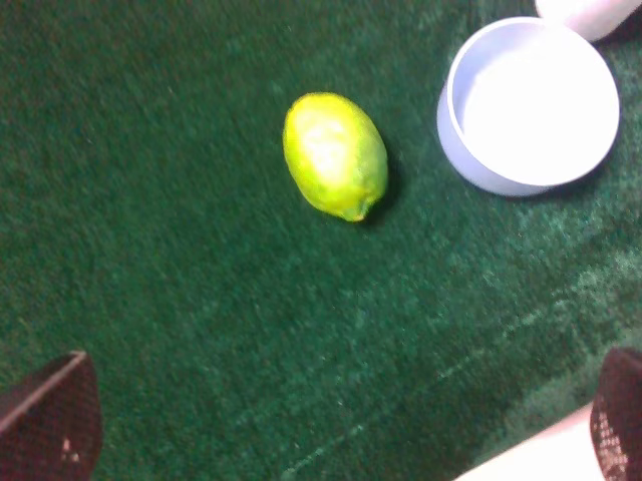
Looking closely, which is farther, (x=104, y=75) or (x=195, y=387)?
(x=104, y=75)

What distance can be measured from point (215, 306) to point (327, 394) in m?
0.094

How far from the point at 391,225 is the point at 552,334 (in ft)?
0.431

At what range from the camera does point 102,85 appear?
42.2cm

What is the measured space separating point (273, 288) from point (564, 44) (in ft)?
0.844

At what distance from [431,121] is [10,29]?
0.300 meters

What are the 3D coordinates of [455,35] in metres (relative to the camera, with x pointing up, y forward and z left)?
(0.153, 0.448, -0.094)

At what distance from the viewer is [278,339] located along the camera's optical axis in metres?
0.403

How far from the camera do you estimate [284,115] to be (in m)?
0.428

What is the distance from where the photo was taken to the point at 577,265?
427mm

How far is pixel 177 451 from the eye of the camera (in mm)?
387

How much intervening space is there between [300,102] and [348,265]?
0.112 m

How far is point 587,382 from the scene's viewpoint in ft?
1.359

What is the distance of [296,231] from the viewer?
41.5 cm

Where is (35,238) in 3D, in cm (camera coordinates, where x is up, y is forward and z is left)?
(0.4, 40.2, 19.1)

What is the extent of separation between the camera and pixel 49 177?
40.9 centimetres

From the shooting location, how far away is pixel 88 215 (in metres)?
0.407

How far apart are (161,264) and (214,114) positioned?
4.32 inches

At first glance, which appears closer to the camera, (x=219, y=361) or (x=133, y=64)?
(x=219, y=361)

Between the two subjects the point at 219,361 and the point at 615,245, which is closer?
the point at 219,361

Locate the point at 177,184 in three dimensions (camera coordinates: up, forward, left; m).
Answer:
(0.040, 0.414, 0.102)
